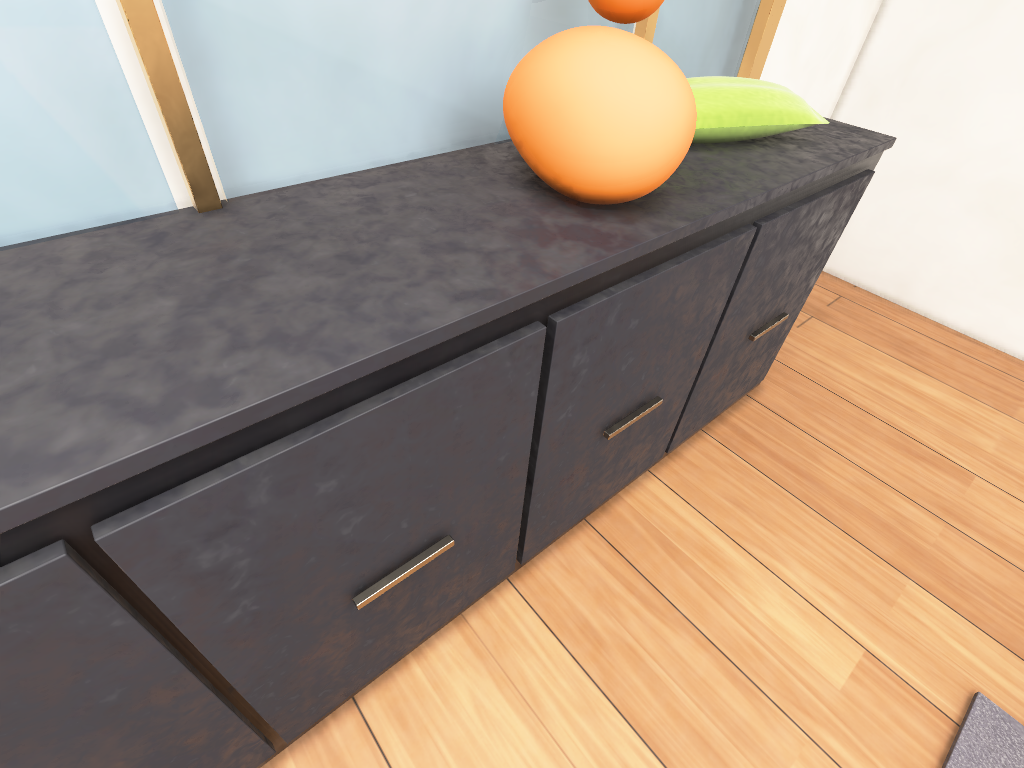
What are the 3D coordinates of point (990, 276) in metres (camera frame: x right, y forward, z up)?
(1.938, 2.070, 0.435)

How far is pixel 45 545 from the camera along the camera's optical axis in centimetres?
45.2

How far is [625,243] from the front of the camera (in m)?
0.79

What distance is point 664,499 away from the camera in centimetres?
149.1

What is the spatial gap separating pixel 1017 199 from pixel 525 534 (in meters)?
2.27

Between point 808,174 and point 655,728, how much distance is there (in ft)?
3.93

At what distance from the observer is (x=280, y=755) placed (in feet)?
3.27

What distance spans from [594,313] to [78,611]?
70.1cm

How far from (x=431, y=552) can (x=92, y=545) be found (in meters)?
0.47

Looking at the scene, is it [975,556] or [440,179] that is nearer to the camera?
[440,179]

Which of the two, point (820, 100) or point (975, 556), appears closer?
point (975, 556)

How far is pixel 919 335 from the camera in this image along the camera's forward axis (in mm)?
2190

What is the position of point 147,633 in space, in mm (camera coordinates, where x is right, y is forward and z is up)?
(-399, 559, -273)

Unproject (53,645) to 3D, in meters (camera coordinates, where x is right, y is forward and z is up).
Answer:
(-0.438, 0.489, -0.250)

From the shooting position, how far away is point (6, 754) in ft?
1.73

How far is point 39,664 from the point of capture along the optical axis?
1.609ft

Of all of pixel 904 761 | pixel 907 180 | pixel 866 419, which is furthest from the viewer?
pixel 907 180

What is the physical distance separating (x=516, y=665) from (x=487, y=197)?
0.98m

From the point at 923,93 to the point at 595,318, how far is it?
2169 mm

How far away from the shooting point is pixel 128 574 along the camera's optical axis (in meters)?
0.50

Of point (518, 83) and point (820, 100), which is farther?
point (820, 100)

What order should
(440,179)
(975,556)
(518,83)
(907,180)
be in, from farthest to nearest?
(907,180) → (975,556) → (440,179) → (518,83)

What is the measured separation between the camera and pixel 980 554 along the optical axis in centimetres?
142.0
